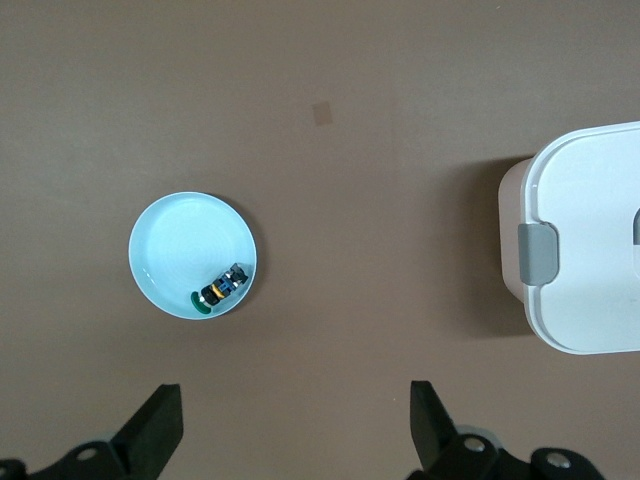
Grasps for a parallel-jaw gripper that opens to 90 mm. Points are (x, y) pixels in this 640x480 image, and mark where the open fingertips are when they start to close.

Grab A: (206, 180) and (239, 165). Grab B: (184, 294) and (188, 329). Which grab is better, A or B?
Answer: B

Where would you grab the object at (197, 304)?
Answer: [[205, 277], [226, 317]]

